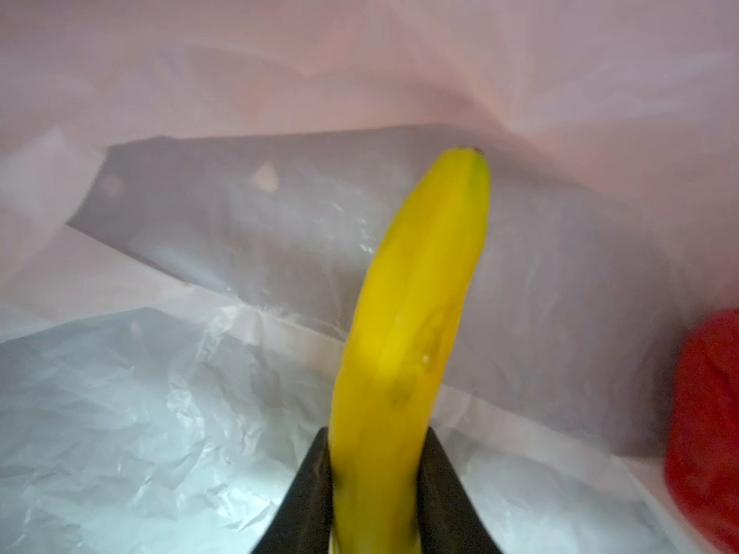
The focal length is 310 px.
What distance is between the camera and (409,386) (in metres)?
0.072

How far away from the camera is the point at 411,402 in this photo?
0.073 meters

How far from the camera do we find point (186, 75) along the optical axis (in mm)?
98

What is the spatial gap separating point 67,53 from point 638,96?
7.36 inches

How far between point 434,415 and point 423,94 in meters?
0.104

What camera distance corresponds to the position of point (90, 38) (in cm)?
9.5

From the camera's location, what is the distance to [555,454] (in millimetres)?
116

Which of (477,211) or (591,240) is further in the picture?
(591,240)

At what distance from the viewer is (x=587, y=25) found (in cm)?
10.3

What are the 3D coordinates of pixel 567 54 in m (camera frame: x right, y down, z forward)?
(0.067, -0.070, 0.103)

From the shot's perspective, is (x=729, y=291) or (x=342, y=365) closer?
(x=342, y=365)

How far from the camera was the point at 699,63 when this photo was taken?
4.16 inches

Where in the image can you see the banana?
(413, 311)

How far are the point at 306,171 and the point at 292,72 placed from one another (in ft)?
0.097

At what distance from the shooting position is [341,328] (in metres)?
0.109

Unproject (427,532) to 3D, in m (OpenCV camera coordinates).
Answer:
(0.014, 0.055, 0.073)

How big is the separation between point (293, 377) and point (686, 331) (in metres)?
0.145
